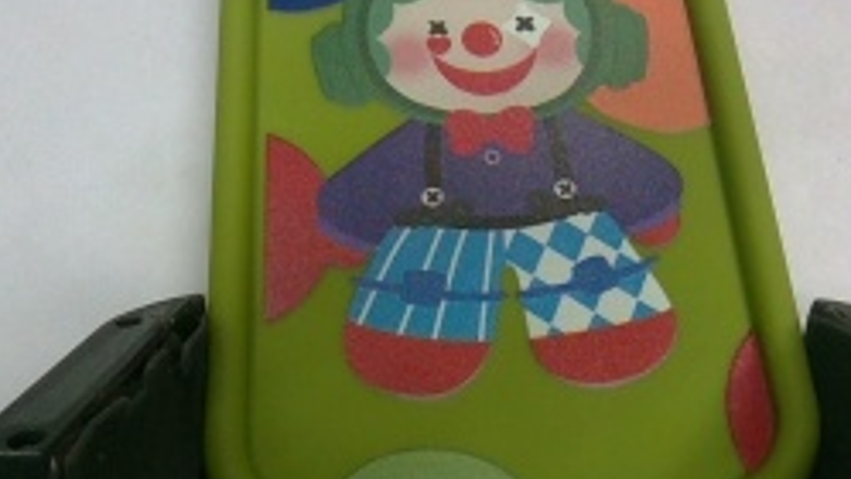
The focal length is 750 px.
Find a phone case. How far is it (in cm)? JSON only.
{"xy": [510, 391], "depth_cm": 9.2}
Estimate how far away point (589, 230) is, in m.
0.100
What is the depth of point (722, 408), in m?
0.091
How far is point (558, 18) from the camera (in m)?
0.111
